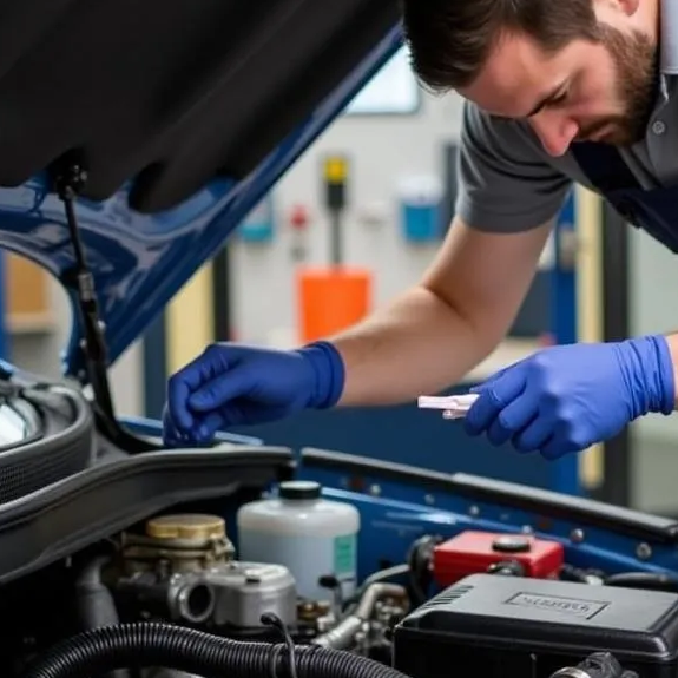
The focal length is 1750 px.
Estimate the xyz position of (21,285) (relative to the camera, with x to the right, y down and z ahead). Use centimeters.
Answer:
(-124, -21, 687)

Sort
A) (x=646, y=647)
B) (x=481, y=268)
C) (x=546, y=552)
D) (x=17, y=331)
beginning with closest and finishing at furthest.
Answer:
(x=646, y=647) < (x=546, y=552) < (x=481, y=268) < (x=17, y=331)

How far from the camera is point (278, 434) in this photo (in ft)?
17.0

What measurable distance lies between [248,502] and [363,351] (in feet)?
1.05

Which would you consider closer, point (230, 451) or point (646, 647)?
point (646, 647)

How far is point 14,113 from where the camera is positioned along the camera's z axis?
6.53 feet

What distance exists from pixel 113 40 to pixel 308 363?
0.62 meters

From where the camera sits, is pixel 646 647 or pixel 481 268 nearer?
pixel 646 647

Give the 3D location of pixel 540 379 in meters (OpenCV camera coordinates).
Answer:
(0.23, 0.05, 1.98)

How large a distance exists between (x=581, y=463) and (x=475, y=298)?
336 centimetres

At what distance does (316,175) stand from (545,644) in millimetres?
4305

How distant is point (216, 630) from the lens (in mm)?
1990

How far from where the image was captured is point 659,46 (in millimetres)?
2136

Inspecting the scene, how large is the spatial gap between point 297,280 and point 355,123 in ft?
2.12

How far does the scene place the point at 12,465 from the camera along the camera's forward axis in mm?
1873

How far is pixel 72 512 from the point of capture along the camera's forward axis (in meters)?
1.92

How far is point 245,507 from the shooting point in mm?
2233

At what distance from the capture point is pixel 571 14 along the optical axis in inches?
79.1

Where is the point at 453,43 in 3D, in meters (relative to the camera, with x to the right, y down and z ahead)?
(0.13, -0.34, 2.02)

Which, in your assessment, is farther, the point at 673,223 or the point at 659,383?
the point at 673,223

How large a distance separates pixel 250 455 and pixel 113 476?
342 mm

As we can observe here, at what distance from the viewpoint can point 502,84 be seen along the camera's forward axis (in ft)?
6.72

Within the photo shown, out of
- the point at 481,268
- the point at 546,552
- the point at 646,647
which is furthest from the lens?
the point at 481,268
